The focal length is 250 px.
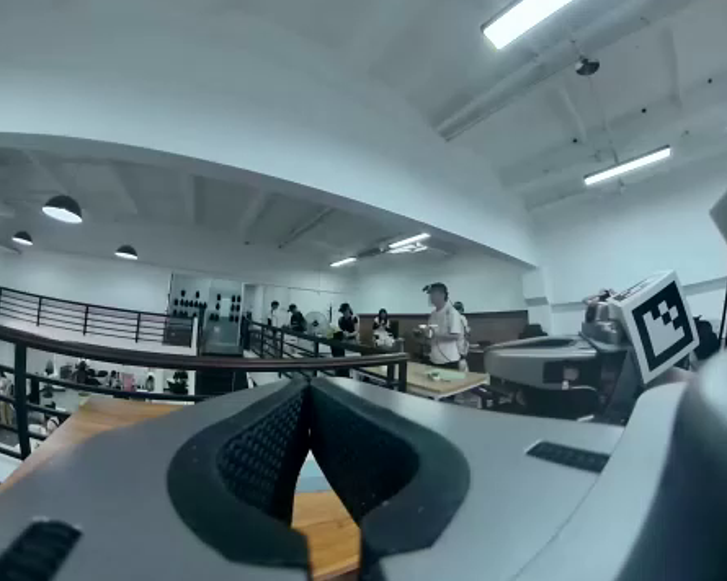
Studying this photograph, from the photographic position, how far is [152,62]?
0.849 metres

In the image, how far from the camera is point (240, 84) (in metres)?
1.254

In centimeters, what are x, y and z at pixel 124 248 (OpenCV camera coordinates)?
(-510.0, -78.1, 372.9)

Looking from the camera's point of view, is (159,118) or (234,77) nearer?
(159,118)

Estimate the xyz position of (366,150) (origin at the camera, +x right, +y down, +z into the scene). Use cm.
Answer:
(6.8, -115.8, 189.1)

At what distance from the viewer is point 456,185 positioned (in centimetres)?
267.7

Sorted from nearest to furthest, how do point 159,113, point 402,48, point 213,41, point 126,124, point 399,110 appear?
point 126,124, point 159,113, point 213,41, point 402,48, point 399,110

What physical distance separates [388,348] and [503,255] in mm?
2126

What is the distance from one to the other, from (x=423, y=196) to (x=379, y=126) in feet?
2.562

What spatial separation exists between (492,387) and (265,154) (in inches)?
99.43

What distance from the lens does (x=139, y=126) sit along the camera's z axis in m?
0.851

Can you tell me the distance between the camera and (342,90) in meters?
1.825

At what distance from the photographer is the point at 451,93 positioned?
7.429 ft

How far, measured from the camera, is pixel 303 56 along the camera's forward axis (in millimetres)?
1599

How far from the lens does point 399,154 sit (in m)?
2.144

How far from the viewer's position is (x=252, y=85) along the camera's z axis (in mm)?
1308

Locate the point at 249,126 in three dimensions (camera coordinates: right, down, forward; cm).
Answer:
(-71.1, -108.5, 128.4)

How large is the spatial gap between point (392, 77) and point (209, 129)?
1.985 metres

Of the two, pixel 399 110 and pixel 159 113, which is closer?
pixel 159 113

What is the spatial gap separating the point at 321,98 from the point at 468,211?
6.473 ft

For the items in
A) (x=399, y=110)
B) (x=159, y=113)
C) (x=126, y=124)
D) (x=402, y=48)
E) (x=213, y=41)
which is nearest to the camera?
(x=126, y=124)

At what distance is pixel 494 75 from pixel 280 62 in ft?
7.216

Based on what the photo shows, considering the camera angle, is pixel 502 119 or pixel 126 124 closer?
pixel 126 124
